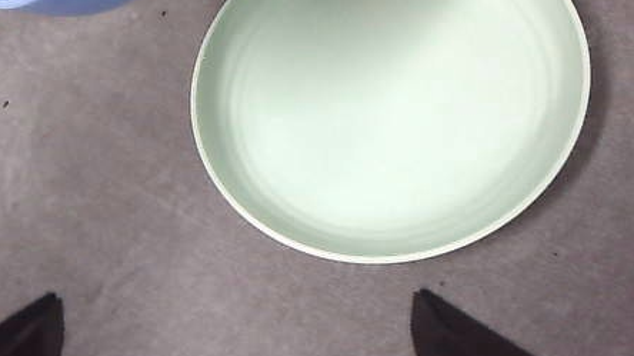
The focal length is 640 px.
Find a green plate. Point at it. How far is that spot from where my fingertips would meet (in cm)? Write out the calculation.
Where the fingertips would meet: at (242, 312), depth ≈ 12.3 cm
Green plate: at (389, 92), depth ≈ 35.3 cm
Ahead = object depth - fingertip depth = 35.3 - 12.3 = 23.0 cm
Right of the fingertips ≈ 8.3 cm
Down from the fingertips ≈ -6.6 cm
Total distance = √(ahead² + right² + down²) = √(23.0² + 8.3² + (-6.6)²) = 25.3 cm
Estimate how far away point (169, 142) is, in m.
0.39
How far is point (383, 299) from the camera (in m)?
0.32
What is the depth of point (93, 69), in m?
0.42
